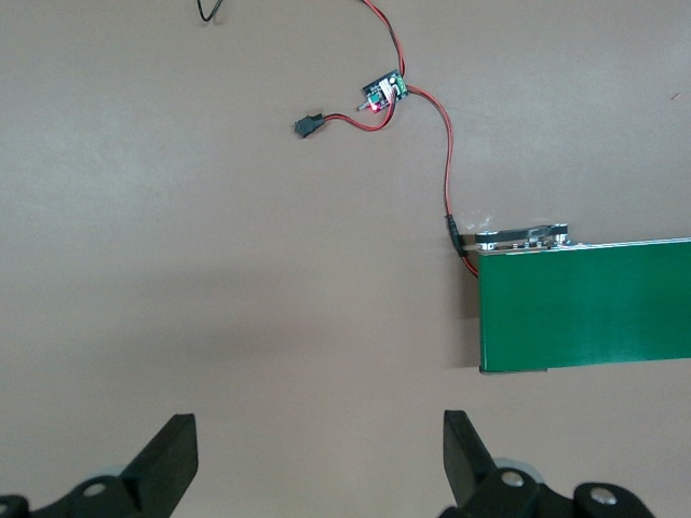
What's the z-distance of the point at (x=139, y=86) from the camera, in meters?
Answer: 0.54 m
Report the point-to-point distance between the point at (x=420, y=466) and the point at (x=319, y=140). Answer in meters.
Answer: 0.49 m
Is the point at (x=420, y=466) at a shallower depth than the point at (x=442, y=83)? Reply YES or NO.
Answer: NO
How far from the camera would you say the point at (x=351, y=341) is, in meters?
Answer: 0.59 m
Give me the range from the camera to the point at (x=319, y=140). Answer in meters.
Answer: 0.54 m
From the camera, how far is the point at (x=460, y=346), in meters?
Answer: 0.59 m
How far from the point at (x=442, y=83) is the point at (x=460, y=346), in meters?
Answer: 0.35 m
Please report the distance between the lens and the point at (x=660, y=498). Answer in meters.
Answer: 0.62 m
